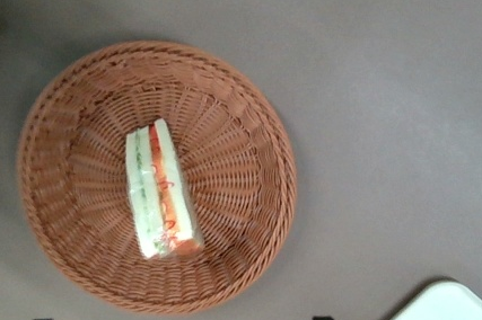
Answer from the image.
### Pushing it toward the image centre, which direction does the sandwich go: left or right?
right

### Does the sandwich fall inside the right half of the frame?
no

